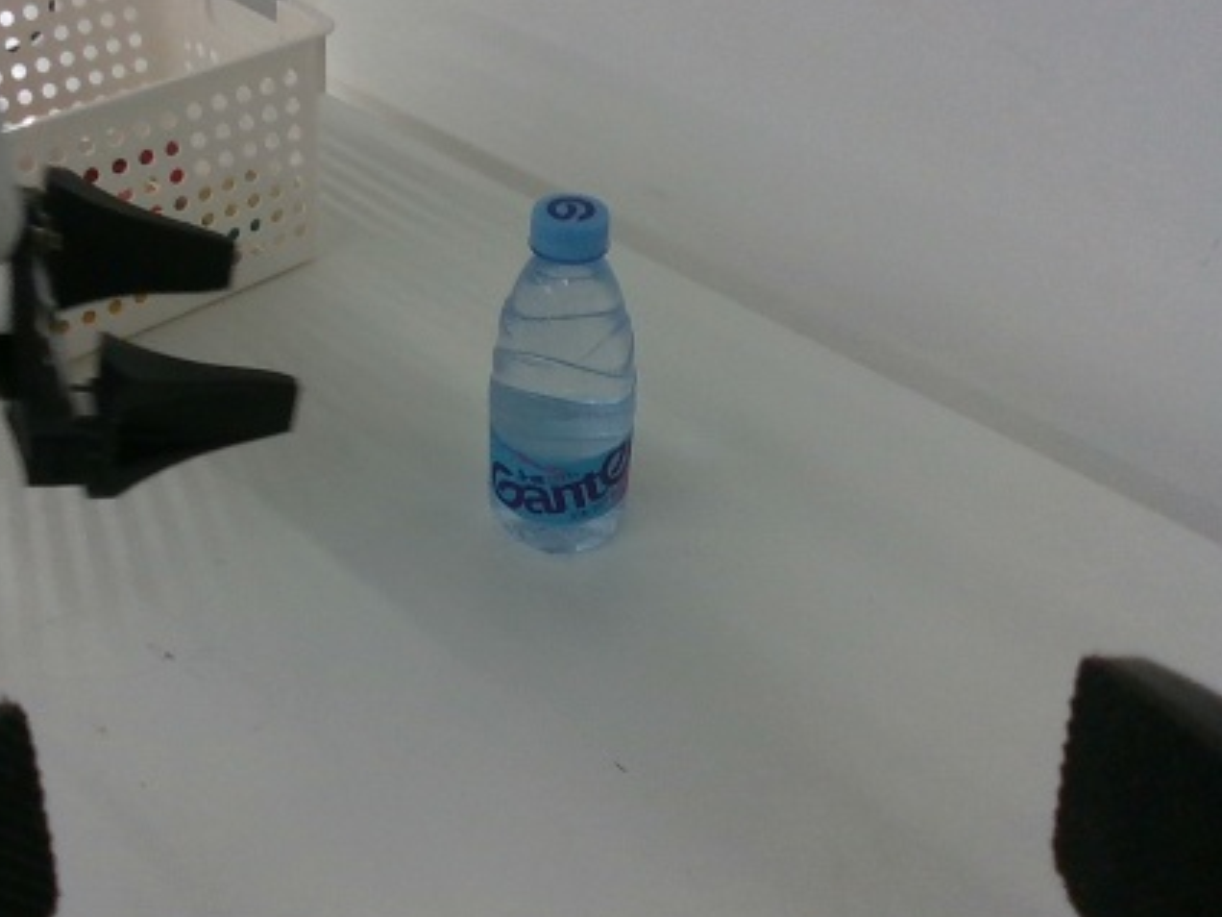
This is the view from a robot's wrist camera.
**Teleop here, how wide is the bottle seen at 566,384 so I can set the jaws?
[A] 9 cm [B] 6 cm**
B

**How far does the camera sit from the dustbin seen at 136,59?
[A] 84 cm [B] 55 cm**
A

